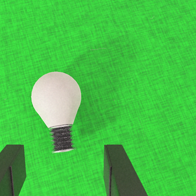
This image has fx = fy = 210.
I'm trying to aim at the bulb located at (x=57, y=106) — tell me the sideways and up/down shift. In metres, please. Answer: 0.012 metres left and 0.011 metres up
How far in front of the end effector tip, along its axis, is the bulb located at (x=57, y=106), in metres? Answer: Roughly 0.078 metres
